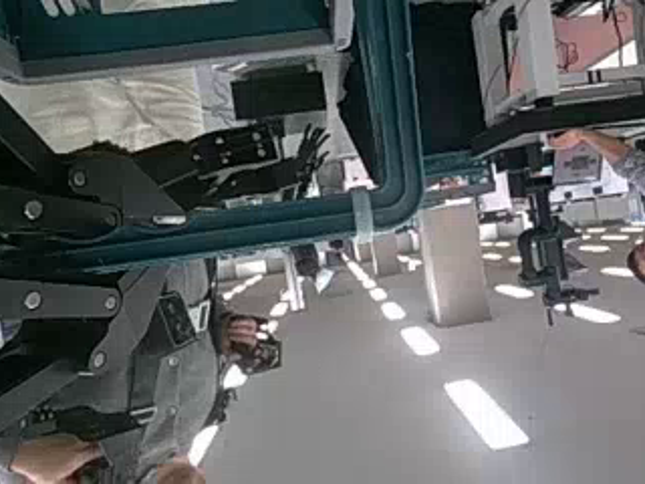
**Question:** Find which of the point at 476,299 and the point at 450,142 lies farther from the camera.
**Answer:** the point at 476,299

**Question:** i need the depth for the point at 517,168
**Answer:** 2.00 m

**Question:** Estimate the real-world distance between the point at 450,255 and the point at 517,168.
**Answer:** 4.37 m

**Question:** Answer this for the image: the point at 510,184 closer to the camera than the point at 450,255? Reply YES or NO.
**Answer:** YES

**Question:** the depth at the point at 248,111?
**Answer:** 2.65 m

